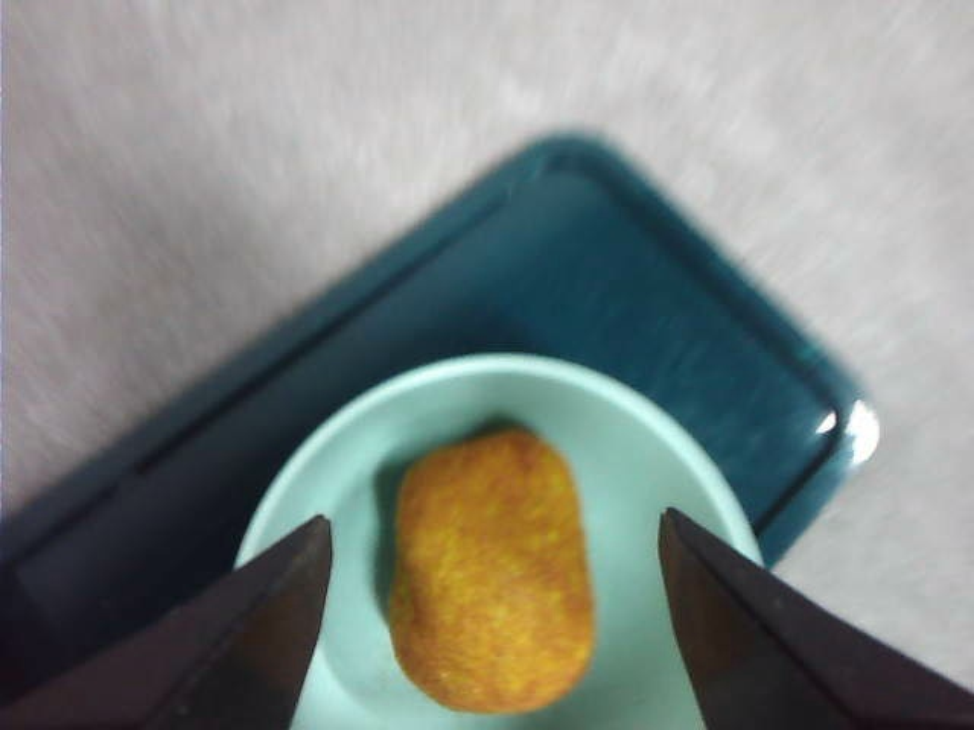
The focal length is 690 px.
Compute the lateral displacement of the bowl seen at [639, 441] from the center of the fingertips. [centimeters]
Right by 3.7 cm.
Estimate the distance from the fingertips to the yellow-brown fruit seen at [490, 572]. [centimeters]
4.9 cm.
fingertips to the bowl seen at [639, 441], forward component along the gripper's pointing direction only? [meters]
0.061 m.
